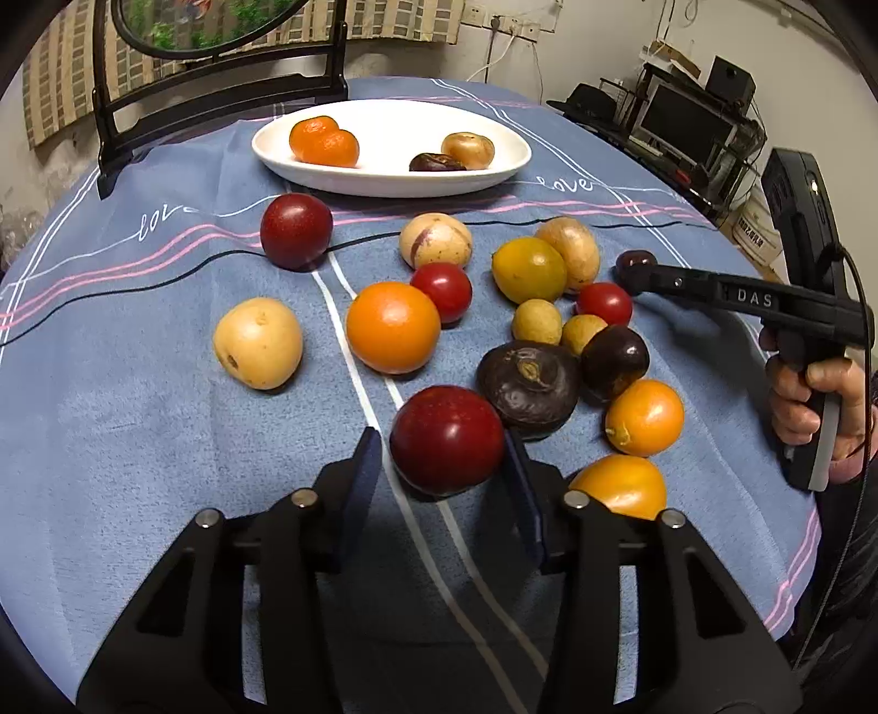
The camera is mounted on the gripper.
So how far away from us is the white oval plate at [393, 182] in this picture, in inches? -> Depth: 7.5 in.
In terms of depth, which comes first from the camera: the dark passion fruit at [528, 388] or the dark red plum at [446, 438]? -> Going with the dark red plum.
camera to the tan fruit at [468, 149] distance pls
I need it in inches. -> The depth is 9.5 in.
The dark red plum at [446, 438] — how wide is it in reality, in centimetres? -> Close to 3.7 cm.
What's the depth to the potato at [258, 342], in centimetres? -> 11.4 cm or so.
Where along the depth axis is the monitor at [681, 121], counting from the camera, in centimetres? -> Around 91.9 cm.
